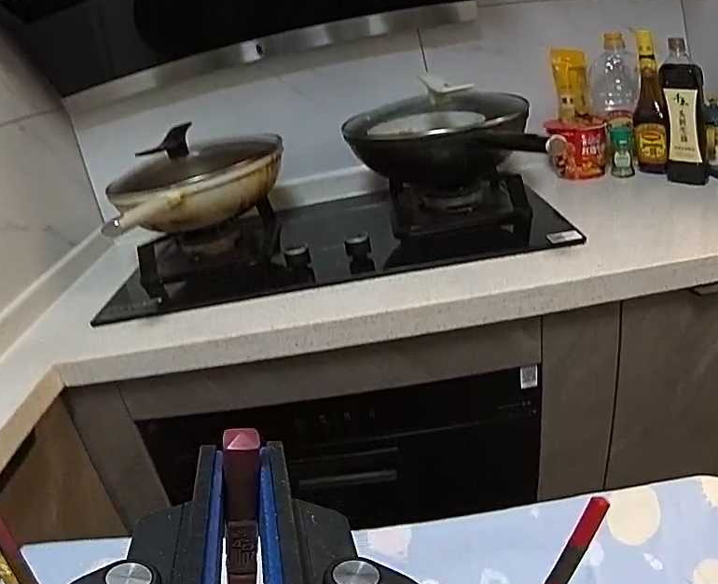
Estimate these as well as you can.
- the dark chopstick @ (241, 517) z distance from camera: 0.109 m.
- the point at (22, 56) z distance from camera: 0.972 m.
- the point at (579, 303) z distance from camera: 0.713 m.
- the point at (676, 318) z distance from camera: 0.735 m.
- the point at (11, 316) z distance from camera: 0.833 m.
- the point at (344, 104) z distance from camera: 1.177 m.
